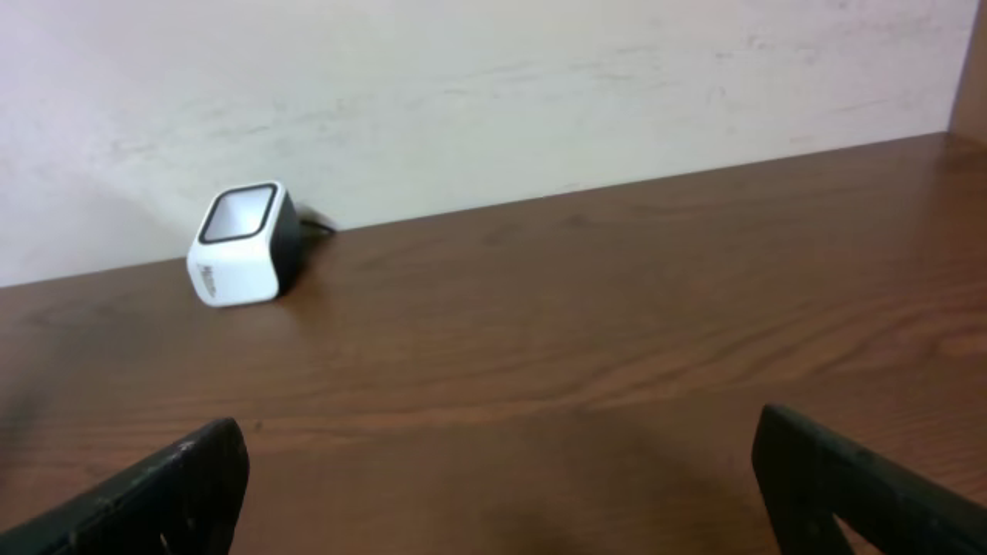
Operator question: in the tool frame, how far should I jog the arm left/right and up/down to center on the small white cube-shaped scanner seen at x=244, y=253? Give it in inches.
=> Aligning the claw with the small white cube-shaped scanner seen at x=244, y=253 in the tool frame takes 9.2 in to the left and 4.2 in down.
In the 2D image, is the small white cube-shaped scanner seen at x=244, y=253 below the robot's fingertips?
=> No.
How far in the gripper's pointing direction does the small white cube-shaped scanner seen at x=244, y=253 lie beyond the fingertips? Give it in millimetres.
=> Ignoring sideways offset, the small white cube-shaped scanner seen at x=244, y=253 is ahead of the fingertips along the tool axis by 365 mm.
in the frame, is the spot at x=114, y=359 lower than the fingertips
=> No.
